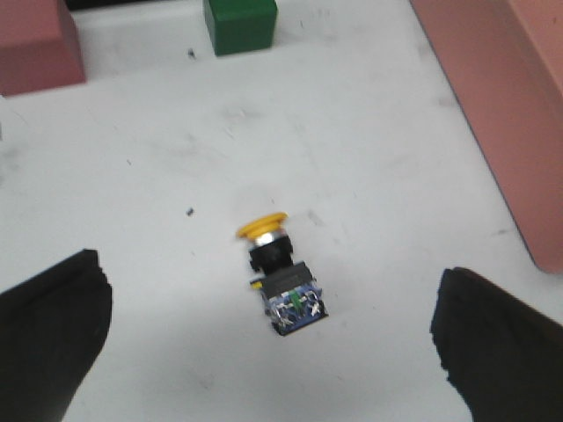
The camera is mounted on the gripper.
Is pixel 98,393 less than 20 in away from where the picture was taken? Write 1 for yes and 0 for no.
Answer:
1
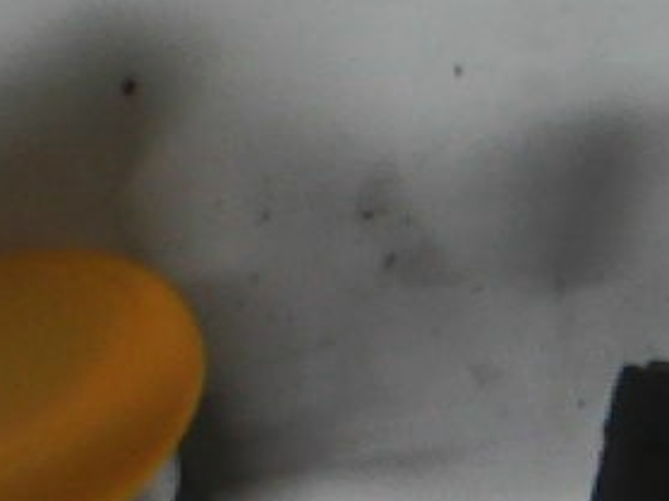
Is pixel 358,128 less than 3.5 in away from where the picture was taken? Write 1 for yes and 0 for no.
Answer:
0
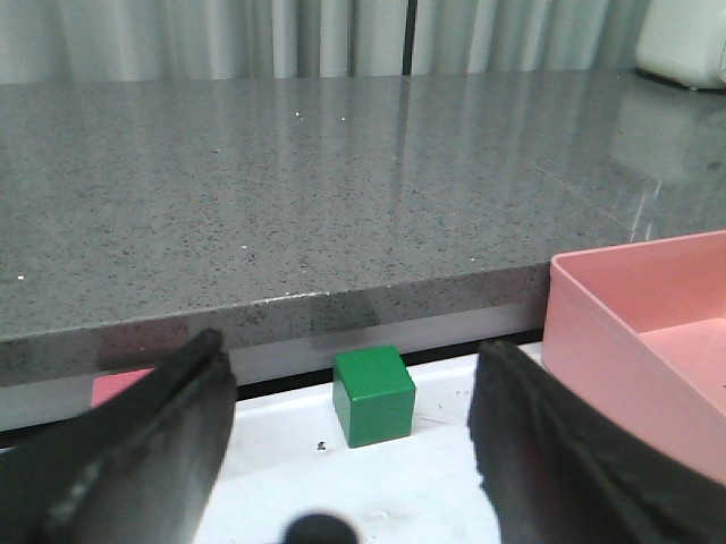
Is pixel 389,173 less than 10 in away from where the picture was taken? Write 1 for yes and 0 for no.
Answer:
0
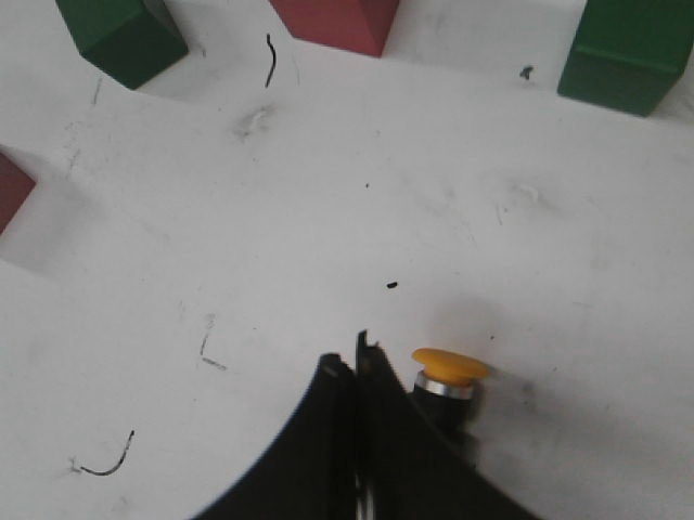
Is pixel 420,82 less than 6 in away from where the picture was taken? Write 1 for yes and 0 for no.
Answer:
0
